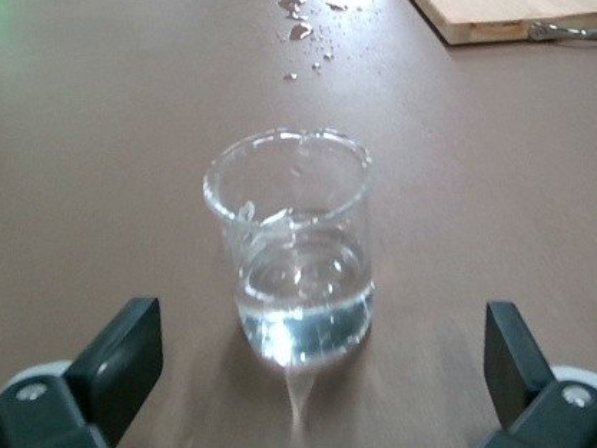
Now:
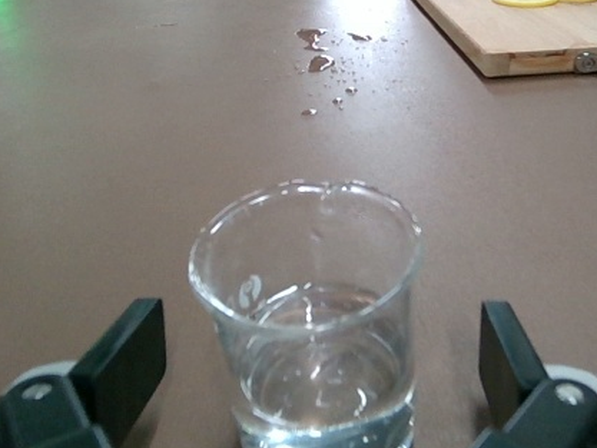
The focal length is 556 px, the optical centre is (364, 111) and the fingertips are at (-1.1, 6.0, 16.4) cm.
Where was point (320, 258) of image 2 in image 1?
[299, 189]
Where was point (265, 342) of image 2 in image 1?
[260, 248]
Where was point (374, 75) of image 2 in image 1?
[349, 42]
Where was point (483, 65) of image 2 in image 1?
[447, 33]
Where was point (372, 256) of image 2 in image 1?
[338, 185]
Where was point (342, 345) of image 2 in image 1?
[317, 255]
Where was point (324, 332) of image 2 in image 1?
[301, 232]
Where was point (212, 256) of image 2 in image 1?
[219, 184]
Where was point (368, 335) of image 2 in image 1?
[337, 248]
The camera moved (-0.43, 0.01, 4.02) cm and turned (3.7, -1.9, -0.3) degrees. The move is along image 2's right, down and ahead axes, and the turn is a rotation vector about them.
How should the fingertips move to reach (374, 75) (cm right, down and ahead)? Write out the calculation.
Match in image 1: (349, 42)
Lens distortion: small
With the camera's turn undone = (349, 42) rotated by (-3.7, 1.9, 0.3) degrees = (368, 78)
Disparity in x = 368 − 374 = -6 px, too small to triangulate
Depth by eye ≈ 38.6 cm
Right of the camera = (x − centre x) × depth / focal length = (374 − 364) × 38.6 / 556 = 0.7 cm
Down from the camera = (y − centre y) × depth / focal length = (75 − 111) × 38.6 / 556 = -2.5 cm
Offset = (right, down, depth) − fingertips = (0.7, -2.5, 38.6) − (-1.1, 6.0, 16.4) = (1.8, -8.5, 22.2) cm
Between the fingers? no
